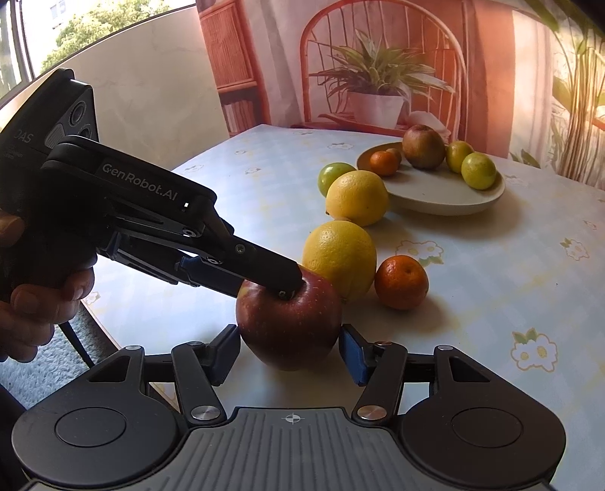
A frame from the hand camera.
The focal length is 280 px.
**Measure the straight-line distance from the red apple seen at (287,325) to the point at (455,186). Roughly is fine. Spell it out.**
twelve inches

**Which has the lower depth value, the red apple seen at (287,325) or the point at (167,52)?**
the red apple seen at (287,325)

**Find the depth of the point at (235,221). Roughly is fine. Spell it out.**
thirteen inches

